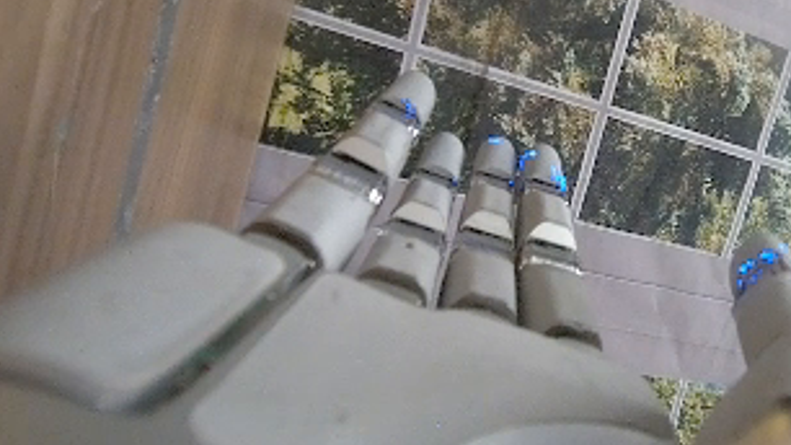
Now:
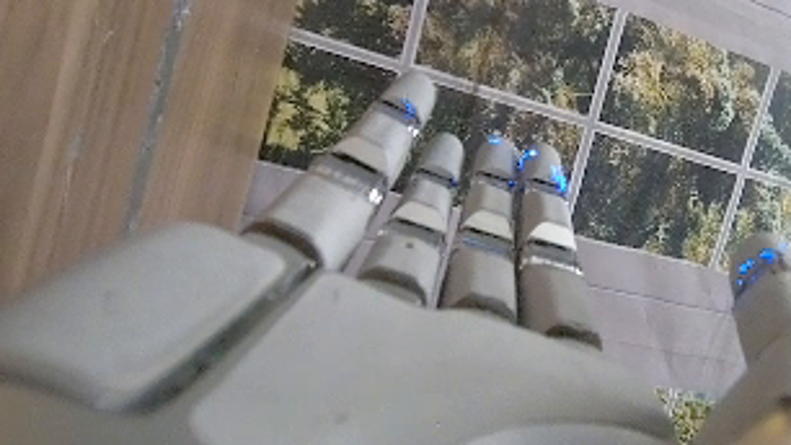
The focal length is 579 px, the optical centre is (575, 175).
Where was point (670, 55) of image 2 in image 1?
[686, 37]
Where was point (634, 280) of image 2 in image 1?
[645, 269]
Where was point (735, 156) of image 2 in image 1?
[751, 143]
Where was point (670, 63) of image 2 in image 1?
[686, 45]
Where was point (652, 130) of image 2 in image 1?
[665, 115]
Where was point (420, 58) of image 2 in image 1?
[427, 39]
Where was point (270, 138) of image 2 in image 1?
[272, 121]
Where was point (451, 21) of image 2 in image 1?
[459, 0]
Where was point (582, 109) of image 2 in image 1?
[595, 93]
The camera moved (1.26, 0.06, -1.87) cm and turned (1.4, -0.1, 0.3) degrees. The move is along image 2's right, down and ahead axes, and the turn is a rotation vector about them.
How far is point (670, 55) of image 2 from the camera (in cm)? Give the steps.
In image 1: (686, 37)
Lens distortion: small, but non-square pixels can throw off triangulation
Depth ≈ 62.8 cm
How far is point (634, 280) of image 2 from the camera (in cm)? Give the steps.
In image 1: (645, 269)
Lens distortion: small, but non-square pixels can throw off triangulation
Depth ≈ 67.2 cm
